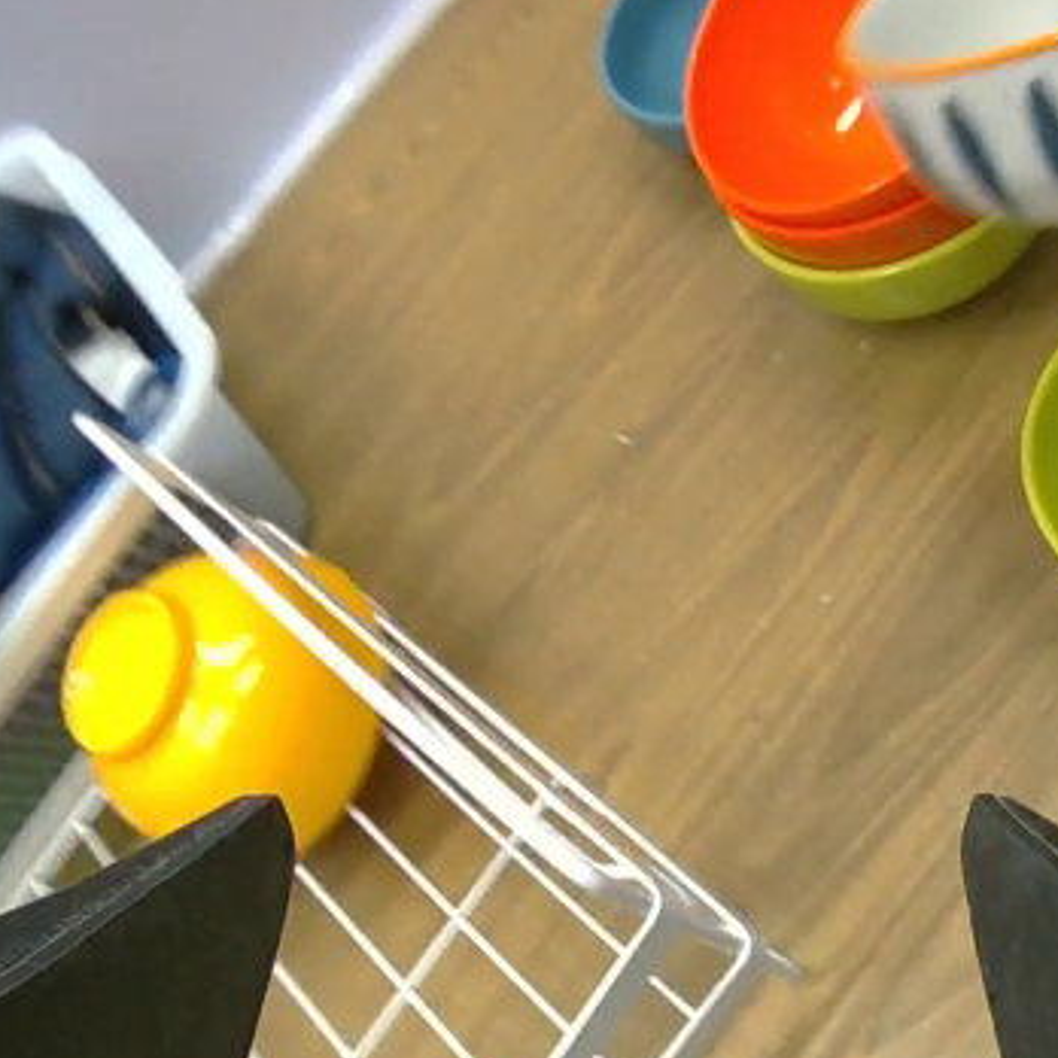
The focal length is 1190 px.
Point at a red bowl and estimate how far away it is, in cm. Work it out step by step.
Location: (919, 226)
Edge pixels: (767, 244), (970, 224)
Size in the image = √((970 − 767)² + (244 − 224)²) = 204 px
True size ≈ 6.0 cm
Distance from the camera = focal length × true size ÷ size in the image = 1190 × 6.0 ÷ 204 = 35.0 cm
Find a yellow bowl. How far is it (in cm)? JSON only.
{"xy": [913, 287], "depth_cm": 36.5}
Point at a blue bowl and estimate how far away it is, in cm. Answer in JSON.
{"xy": [661, 4], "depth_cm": 48.7}
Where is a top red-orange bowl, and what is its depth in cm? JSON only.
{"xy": [791, 147], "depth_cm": 36.7}
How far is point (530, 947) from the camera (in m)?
0.40
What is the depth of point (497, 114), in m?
0.56
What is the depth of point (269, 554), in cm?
35.6
